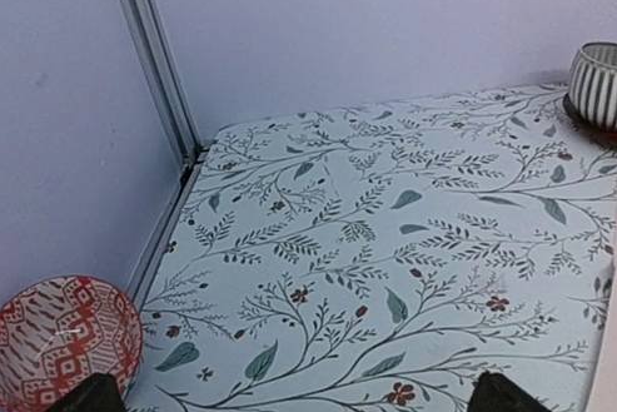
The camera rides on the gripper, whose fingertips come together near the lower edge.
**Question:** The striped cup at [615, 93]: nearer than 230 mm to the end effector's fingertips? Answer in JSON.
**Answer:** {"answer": false}

